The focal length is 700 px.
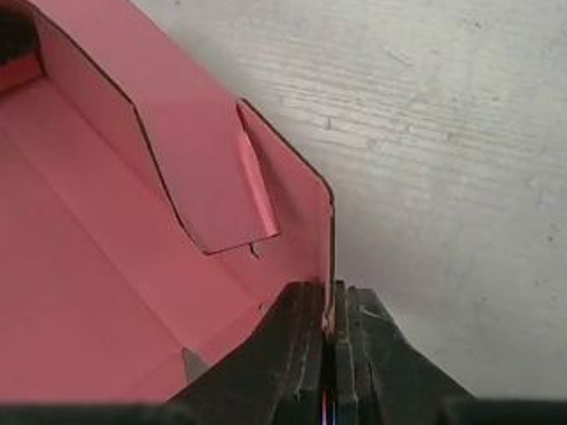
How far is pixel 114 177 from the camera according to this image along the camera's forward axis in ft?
0.755

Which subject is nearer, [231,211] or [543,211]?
[231,211]

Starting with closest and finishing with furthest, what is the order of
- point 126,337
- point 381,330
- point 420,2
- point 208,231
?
point 381,330 → point 208,231 → point 126,337 → point 420,2

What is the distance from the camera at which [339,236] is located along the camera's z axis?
24.7 cm

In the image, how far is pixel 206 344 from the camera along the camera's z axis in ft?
0.654

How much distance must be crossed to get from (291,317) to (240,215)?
0.037 meters

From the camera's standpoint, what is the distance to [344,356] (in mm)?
100

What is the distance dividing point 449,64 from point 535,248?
0.231 ft

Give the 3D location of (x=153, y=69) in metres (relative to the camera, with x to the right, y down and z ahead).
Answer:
(-0.028, -0.031, 0.150)

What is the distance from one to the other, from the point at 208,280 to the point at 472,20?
0.421 feet

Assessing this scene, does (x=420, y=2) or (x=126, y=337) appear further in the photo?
(x=420, y=2)

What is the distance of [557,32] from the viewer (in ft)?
0.758

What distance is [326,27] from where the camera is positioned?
9.95 inches

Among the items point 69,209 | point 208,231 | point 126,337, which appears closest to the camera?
point 208,231

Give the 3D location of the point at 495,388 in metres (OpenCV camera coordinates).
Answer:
(0.071, 0.059, 0.230)

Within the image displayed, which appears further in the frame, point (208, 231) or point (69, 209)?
point (69, 209)

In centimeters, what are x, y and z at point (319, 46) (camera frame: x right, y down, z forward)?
(1.4, -6.1, 25.3)

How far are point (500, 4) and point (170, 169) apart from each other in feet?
0.489

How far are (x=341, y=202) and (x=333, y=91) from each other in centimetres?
4.1

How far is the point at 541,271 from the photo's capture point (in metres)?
0.228

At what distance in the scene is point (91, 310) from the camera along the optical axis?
205 millimetres

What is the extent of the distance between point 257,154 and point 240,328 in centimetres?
6.6

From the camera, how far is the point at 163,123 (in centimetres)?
14.5
